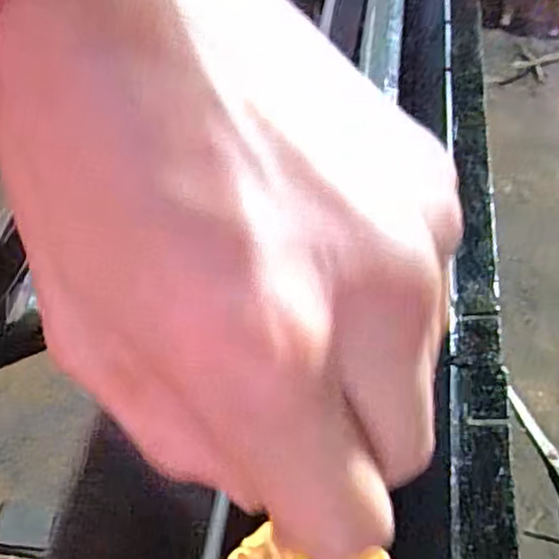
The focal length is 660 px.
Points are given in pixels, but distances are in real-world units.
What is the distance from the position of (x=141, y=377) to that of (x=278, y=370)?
4.3cm

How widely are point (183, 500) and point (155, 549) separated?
5.7 centimetres

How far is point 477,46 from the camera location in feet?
2.775

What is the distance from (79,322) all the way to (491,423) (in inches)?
17.71

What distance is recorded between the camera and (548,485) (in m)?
0.782

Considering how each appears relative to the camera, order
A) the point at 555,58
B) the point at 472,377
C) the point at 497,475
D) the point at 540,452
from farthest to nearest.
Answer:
the point at 555,58 > the point at 540,452 > the point at 472,377 > the point at 497,475

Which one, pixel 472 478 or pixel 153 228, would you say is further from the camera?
pixel 472 478

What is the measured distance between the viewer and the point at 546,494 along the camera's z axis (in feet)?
2.538

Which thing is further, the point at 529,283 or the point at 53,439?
the point at 529,283

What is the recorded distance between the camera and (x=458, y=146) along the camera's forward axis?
74.3cm

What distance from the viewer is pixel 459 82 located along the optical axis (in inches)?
32.18

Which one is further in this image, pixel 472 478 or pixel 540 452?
pixel 540 452

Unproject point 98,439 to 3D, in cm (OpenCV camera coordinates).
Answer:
(-20.6, 18.3, 73.2)

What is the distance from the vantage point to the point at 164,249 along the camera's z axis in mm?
98

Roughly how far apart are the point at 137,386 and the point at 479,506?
1.336 feet

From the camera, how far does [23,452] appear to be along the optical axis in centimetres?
71.2

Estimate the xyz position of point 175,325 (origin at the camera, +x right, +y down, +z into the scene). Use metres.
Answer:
(-0.015, 0.007, 0.095)

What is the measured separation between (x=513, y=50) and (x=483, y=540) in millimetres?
1193

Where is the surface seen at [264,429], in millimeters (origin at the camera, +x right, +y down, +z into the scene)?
(-2, 23, 98)

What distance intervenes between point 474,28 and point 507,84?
47.2cm

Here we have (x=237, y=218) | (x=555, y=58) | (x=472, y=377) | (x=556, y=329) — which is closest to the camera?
(x=237, y=218)

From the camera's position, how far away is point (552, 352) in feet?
2.999

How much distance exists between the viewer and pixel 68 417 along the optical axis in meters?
0.745
